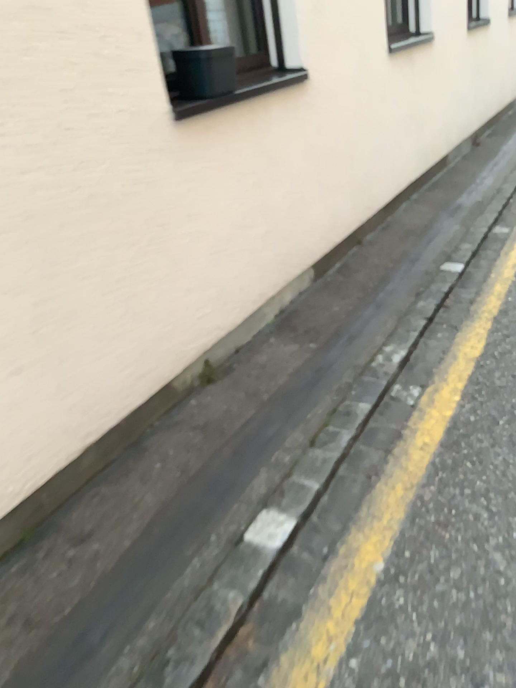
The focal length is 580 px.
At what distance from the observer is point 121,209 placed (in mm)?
2002

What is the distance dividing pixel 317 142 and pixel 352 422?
5.92 feet

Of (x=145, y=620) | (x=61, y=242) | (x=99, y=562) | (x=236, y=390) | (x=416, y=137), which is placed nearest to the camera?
(x=145, y=620)

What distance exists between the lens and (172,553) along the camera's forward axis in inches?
66.5

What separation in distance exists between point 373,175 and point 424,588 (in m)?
3.24

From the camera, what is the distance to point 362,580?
156 cm

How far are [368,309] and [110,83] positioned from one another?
1.71 meters

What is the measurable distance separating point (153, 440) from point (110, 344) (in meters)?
0.42

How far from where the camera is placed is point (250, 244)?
279cm

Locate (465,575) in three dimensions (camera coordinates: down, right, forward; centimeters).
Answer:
(63, 55, 152)

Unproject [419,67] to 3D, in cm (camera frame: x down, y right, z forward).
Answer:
(-225, 136, 482)

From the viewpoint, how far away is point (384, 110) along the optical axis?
13.8 ft

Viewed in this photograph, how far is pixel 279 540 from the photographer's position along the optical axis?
171cm

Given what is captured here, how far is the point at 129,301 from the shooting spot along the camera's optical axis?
82.5 inches

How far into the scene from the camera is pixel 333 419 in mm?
2205

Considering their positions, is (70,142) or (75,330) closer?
(70,142)

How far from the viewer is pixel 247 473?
198 cm

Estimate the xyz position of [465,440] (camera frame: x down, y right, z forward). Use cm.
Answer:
(37, 74, 204)

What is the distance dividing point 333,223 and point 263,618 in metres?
2.60

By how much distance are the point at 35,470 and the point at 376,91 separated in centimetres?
343

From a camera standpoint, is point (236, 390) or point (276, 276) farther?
point (276, 276)

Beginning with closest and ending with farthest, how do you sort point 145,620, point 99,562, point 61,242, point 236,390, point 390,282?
point 145,620
point 99,562
point 61,242
point 236,390
point 390,282

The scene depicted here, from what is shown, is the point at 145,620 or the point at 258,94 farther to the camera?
the point at 258,94
